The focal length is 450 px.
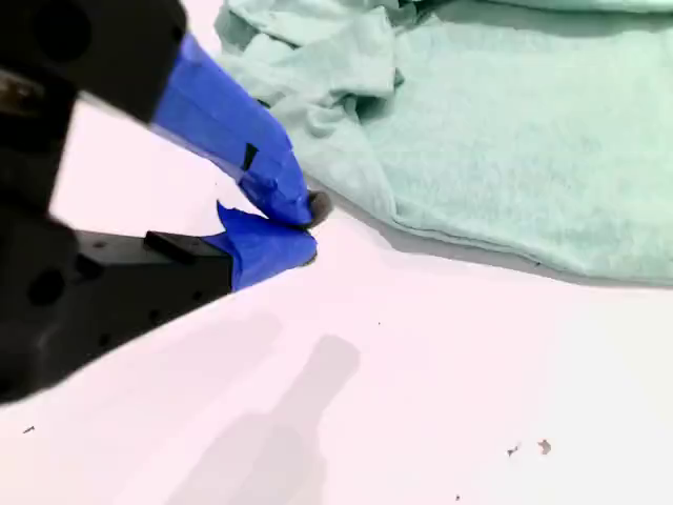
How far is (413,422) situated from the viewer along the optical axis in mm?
138

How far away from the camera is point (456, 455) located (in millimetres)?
128

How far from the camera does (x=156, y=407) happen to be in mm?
169

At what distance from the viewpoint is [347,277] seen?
191 mm

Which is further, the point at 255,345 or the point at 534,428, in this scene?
the point at 255,345

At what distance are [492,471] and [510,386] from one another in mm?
27

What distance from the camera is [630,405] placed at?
0.410ft

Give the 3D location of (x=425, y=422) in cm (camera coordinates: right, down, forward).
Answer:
(2.0, 5.9, 13.7)

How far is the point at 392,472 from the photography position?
0.13 m

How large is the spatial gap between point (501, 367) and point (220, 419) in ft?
0.32

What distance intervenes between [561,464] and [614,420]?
0.02 meters

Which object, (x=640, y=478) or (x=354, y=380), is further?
(x=354, y=380)

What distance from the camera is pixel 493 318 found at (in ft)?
0.52

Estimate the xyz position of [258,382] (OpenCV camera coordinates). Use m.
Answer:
(-0.037, 0.055, 0.165)

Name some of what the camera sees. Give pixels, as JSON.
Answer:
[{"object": "shirt", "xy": [505, 138]}]

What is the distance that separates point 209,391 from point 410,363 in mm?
75

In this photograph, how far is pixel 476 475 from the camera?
4.84 inches

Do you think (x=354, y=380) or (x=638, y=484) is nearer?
(x=638, y=484)
